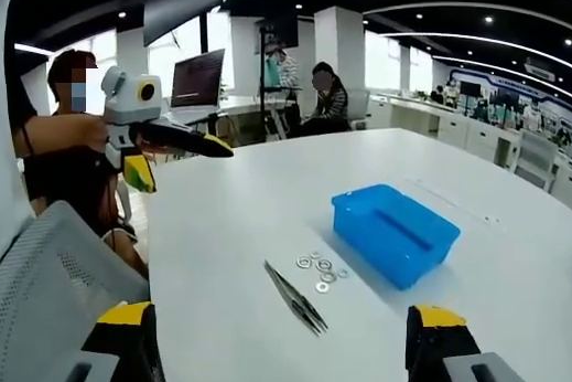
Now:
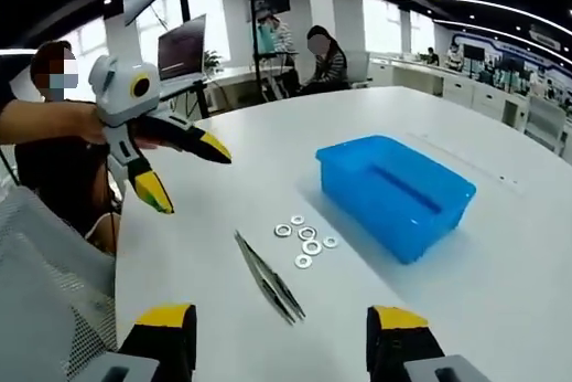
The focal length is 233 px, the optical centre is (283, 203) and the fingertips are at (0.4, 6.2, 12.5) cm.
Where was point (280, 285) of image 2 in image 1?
[307, 305]
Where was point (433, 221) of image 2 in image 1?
[424, 257]
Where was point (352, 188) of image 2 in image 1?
[359, 229]
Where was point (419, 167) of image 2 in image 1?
[415, 213]
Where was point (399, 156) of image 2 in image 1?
[399, 203]
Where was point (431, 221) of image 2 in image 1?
[422, 257]
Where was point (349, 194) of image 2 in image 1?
[357, 234]
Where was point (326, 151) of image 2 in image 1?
[339, 198]
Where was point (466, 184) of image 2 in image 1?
[453, 228]
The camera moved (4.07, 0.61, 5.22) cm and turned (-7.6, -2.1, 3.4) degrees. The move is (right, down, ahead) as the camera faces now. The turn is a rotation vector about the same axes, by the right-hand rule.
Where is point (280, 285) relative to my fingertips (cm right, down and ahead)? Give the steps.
In image 1: (307, 305)
Lens distortion: small
Without the rotation = (307, 305) rotated by (7.6, 2.1, -3.4) degrees = (319, 269)
Parallax in x = 319 - 280 = 39 px
Pixels from centre = 319 - 283 = 36 px
Depth = (focal length × move right - pixels from centre × move ahead) / parallax = (233 × 4.07 - 36 × 5.22) / 39 = (948.31 - 187.92) / 39 = 760.39 / 39 = 19.5 cm
Right of the camera ≈ -0.2 cm
Down from the camera ≈ 7.2 cm
From the fingertips = (right, down, depth) - fingertips = (-0.2, 7.2, 19.5) - (0.4, 6.2, 12.5) = (-0.6, 1.0, 7.0) cm
Would the fingertips close on that exact spot? no
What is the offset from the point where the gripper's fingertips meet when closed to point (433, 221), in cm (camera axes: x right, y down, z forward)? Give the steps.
In image 1: (424, 257)
Lens distortion: too large to triangulate
Estimated depth ≈ 16.0 cm
Right of the camera ≈ 12.2 cm
Down from the camera ≈ 1.5 cm
From the fingertips = (right, down, depth) - fingertips = (12.2, 1.5, 16.0) - (0.4, 6.2, 12.5) = (11.8, -4.7, 3.5) cm
Would the fingertips close on that exact spot? no
